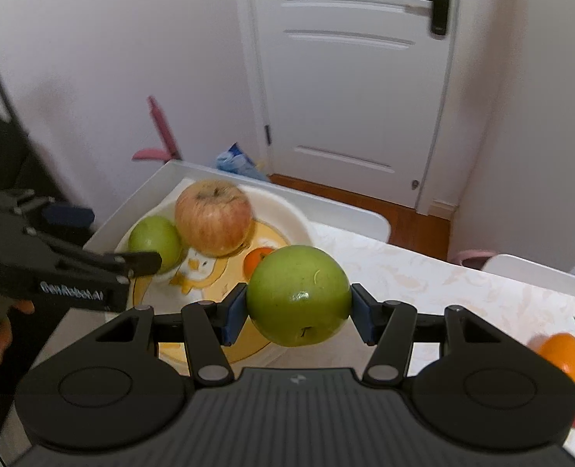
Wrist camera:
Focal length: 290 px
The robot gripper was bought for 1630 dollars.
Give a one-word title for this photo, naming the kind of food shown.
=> Fruit
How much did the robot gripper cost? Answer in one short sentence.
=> The robot gripper cost 1630 dollars.
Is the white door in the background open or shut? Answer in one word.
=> Shut
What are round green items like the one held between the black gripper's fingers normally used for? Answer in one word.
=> Eating
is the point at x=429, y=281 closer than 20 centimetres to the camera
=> nope
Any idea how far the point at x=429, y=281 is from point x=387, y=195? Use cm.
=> 115.5 centimetres
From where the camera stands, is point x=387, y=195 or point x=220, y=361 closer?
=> point x=220, y=361
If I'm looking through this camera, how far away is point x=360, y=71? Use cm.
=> 93.0 centimetres
